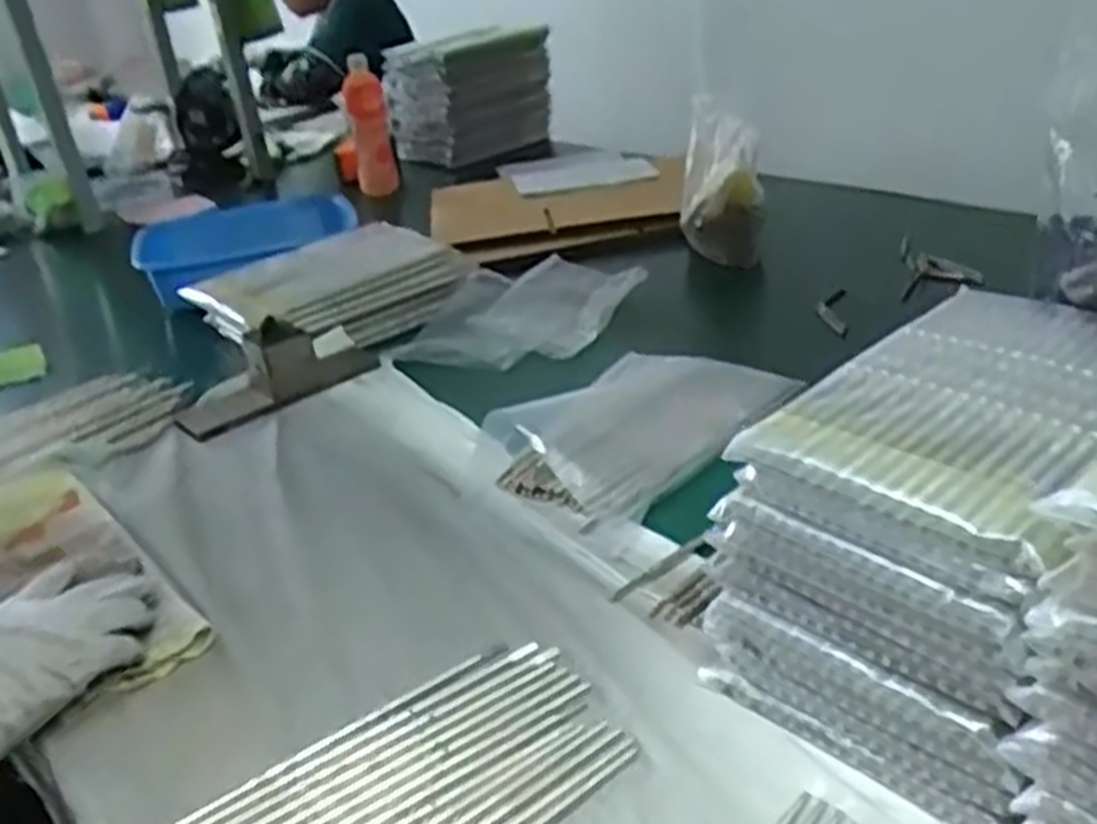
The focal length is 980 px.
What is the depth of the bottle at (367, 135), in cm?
164.6
